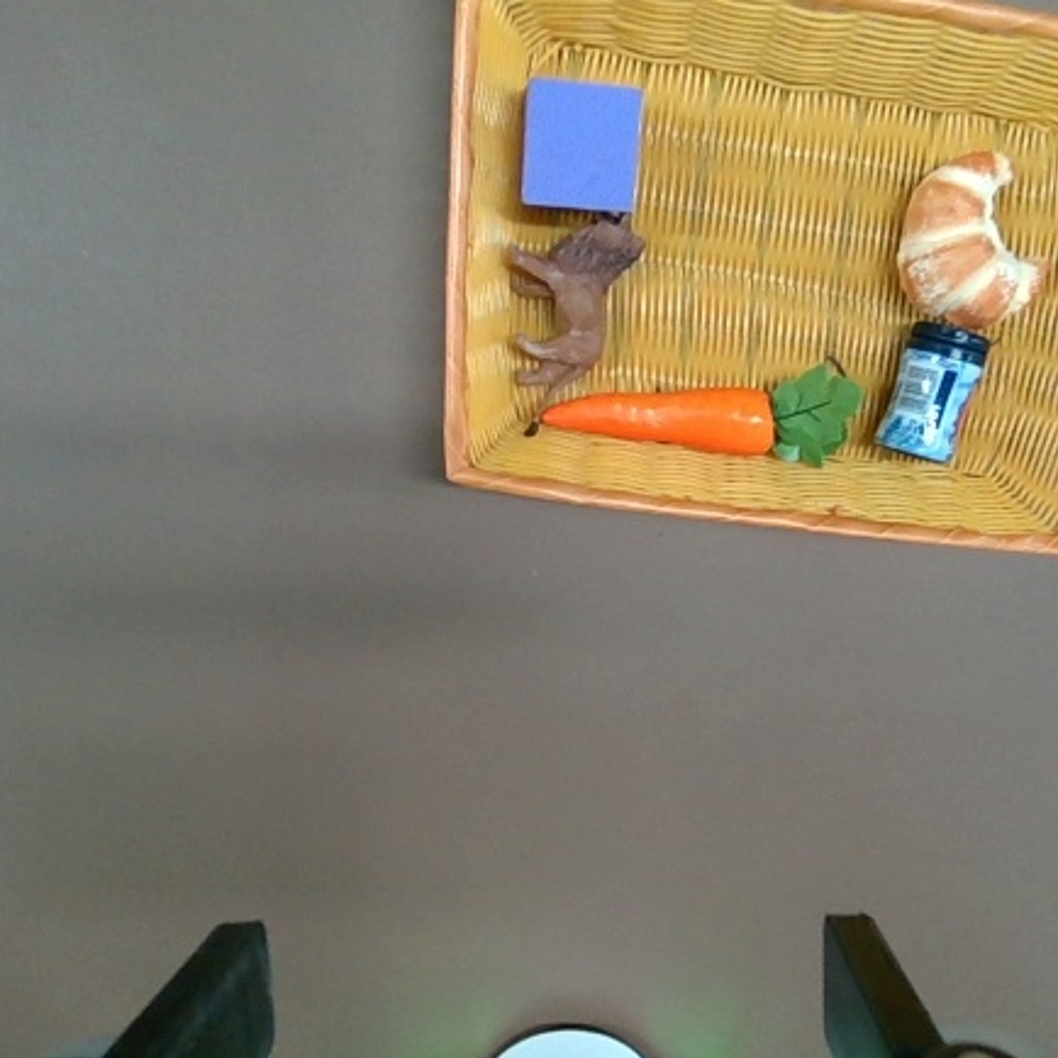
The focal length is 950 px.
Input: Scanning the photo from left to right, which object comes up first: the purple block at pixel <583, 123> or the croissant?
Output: the purple block
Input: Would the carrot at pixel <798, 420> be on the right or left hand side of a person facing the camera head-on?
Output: left
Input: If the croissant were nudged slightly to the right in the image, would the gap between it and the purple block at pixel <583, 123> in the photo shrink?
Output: no
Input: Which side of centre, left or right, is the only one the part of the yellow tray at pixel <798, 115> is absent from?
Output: left
